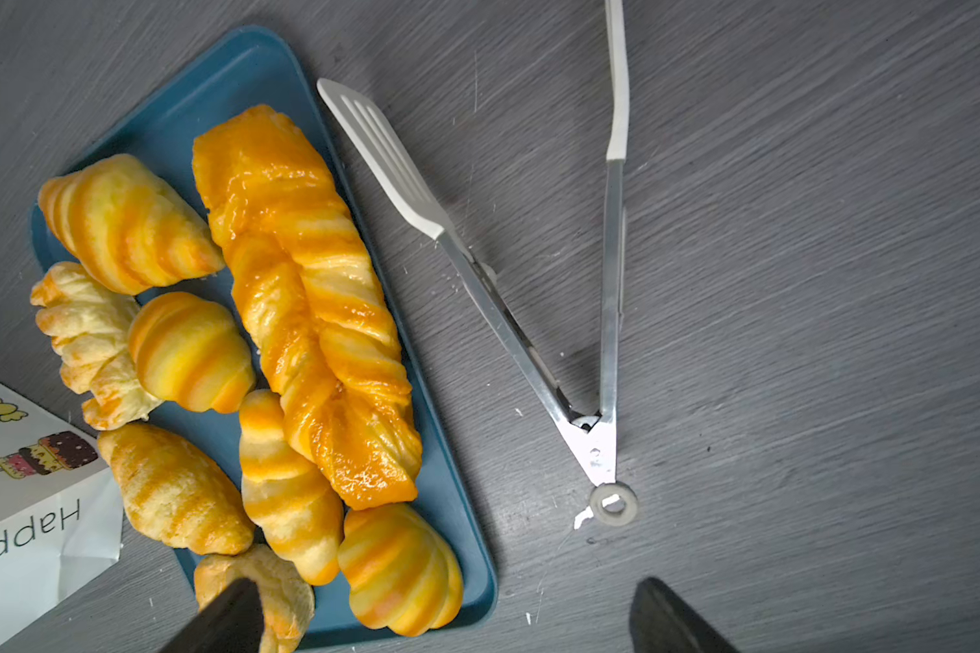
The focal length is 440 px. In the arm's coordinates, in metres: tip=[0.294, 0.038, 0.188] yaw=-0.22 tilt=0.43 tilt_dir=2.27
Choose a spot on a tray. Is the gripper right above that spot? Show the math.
Tray: pixel (249, 71)
Where the gripper would land: (536, 399)
Offset right in the picture: about -0.186 m
Offset up in the picture: about 0.171 m
Picture right, in the arm's axes = (cos(yaw), sin(yaw)) = (cos(-0.22), sin(-0.22)) = (0.976, -0.218)
Picture up, in the arm's axes = (-sin(yaw), cos(yaw)) = (0.218, 0.976)
Move = offset right * picture right + offset up * picture up = -0.186 * (0.976, -0.218) + 0.171 * (0.218, 0.976) = (-0.144, 0.207) m
New position = tip + move = (0.294, 0.038) + (-0.144, 0.207) = (0.150, 0.245) m
Length of the move = sqrt((-0.144)^2 + 0.207^2) = 0.252 m
Lined up (within 0.02 m)? 0.252 >= 0.02, so no
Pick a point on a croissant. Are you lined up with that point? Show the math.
Croissant: pixel (123, 222)
Where the gripper would land: (536, 399)
Offset right in the picture: about -0.251 m
Offset up in the picture: about 0.085 m
Picture right, in the arm's axes = (cos(yaw), sin(yaw)) = (cos(-0.22), sin(-0.22)) = (0.976, -0.218)
Picture up, in the arm's axes = (-sin(yaw), cos(yaw)) = (0.218, 0.976)
Move = offset right * picture right + offset up * picture up = -0.251 * (0.976, -0.218) + 0.085 * (0.218, 0.976) = (-0.226, 0.138) m
New position = tip + move = (0.294, 0.038) + (-0.226, 0.138) = (0.068, 0.176) m
Length of the move = sqrt((-0.226)^2 + 0.138^2) = 0.265 m
Lined up (within 0.02 m)? 0.265 >= 0.02, so no
